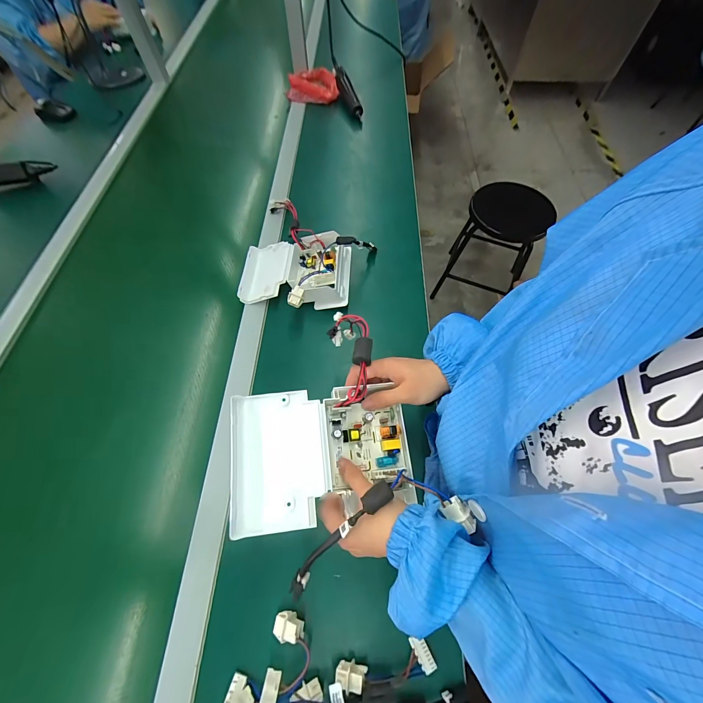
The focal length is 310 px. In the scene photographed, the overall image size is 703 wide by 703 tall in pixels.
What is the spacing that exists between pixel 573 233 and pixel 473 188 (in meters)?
2.175

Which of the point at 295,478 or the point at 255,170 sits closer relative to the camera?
the point at 295,478

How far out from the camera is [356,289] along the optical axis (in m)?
0.609

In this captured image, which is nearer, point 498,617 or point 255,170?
point 498,617

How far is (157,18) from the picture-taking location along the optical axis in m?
1.769

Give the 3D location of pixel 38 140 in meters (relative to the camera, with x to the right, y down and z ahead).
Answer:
(-0.881, -0.593, 0.887)

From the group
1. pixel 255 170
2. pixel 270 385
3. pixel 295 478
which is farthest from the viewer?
pixel 255 170

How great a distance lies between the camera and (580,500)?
0.542 feet

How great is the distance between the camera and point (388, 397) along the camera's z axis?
0.353 m

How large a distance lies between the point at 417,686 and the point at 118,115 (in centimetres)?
135.8

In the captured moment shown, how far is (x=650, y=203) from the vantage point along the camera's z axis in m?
0.203

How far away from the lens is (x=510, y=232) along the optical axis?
3.945ft

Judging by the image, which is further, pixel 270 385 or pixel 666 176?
pixel 270 385

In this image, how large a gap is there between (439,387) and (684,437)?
20.9 centimetres

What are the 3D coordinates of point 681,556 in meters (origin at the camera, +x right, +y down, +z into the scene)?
(0.129, 0.080, 0.123)

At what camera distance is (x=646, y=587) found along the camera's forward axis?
12.9cm

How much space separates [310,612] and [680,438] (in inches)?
16.14

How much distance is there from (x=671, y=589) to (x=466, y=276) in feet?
5.522

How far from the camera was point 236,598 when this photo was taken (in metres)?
0.378

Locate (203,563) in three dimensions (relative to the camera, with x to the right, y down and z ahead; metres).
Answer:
(-0.187, 0.269, 0.399)

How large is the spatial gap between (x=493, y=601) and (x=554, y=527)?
0.115 metres

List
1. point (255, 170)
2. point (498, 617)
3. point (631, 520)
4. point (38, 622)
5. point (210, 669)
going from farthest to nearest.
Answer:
point (255, 170) → point (38, 622) → point (210, 669) → point (498, 617) → point (631, 520)

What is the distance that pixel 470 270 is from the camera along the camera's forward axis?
1674 millimetres
